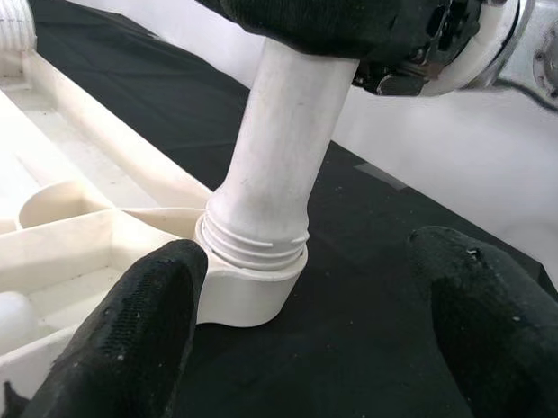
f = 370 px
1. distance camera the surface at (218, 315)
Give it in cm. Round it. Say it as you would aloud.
Seventeen centimetres.
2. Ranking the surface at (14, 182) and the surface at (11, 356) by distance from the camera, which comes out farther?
The surface at (14, 182).
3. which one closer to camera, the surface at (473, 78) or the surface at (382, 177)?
The surface at (473, 78).
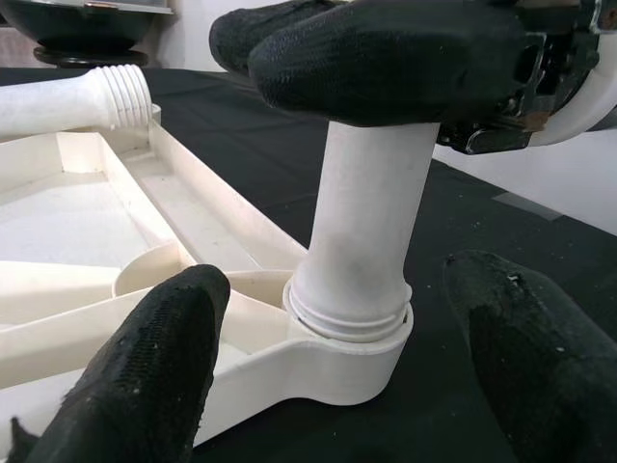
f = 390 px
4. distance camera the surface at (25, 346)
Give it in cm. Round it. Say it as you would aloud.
Fourteen centimetres.
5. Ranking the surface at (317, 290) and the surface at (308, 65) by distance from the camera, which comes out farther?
The surface at (317, 290).
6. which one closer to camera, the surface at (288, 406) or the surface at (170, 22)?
The surface at (288, 406).
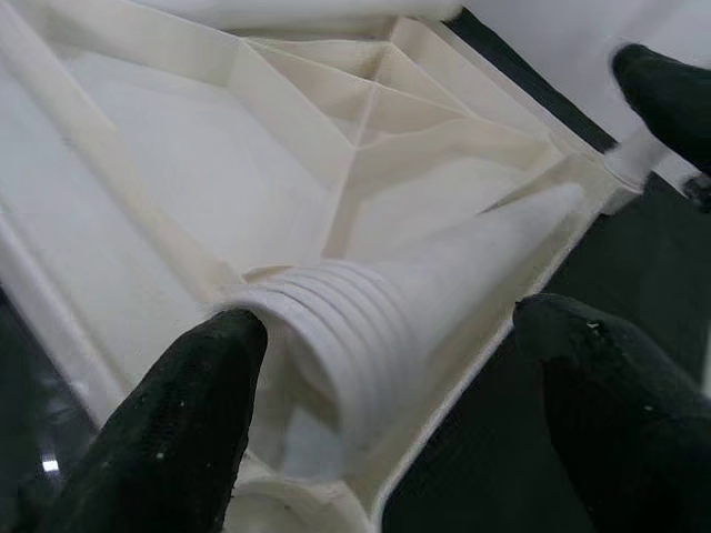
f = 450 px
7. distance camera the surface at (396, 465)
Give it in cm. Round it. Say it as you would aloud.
Thirteen centimetres.
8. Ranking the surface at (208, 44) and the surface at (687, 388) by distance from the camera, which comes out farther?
The surface at (208, 44).
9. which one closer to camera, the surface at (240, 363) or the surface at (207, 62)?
The surface at (240, 363).
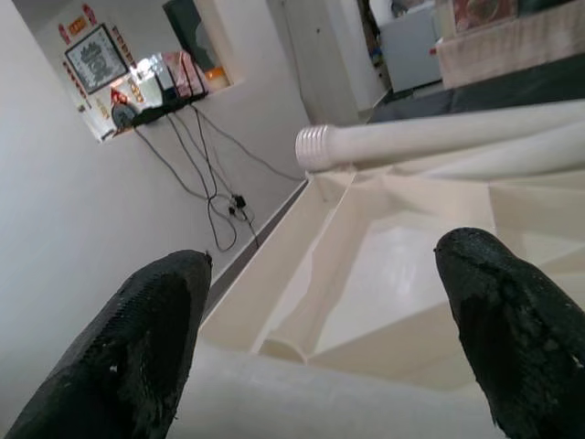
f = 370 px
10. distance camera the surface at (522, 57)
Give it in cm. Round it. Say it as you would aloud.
One hundred eight centimetres.
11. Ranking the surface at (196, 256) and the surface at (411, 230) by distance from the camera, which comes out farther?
The surface at (411, 230).
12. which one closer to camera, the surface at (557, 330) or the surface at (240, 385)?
The surface at (557, 330).
